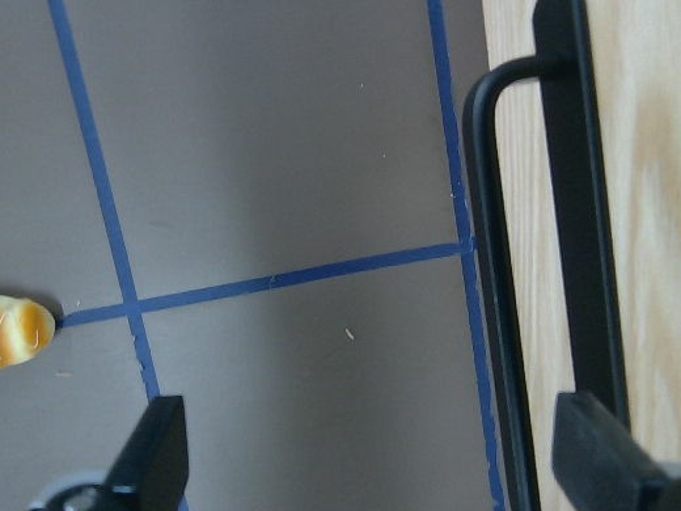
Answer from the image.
Operator: So is the spot at (x=304, y=174) further from the camera than 20 cm, would you say? Yes or no?
Robot: Yes.
Operator: Of the spot at (x=108, y=45) and the spot at (x=0, y=471), which one is farther from the camera? Reply in plain English.
Robot: The farther one is the spot at (x=0, y=471).
Operator: how about the spot at (x=146, y=380), is it farther than 80 cm from the camera
Yes or no?
Robot: No.
Operator: Checking: how far is the spot at (x=146, y=380) from the spot at (x=334, y=216), in centimetres? No need to be exact. Reply in plain English.
Robot: They're about 20 cm apart.
Operator: Estimate the true distance between the spot at (x=304, y=174) and the spot at (x=0, y=471). (in centimetres) No need to be exact. Reply in plain English.
Robot: About 36 cm.
Operator: The spot at (x=495, y=480) and the spot at (x=108, y=45): distance, in centimetres? No need to be exact. Reply in plain English.
Robot: Roughly 47 cm in a straight line.
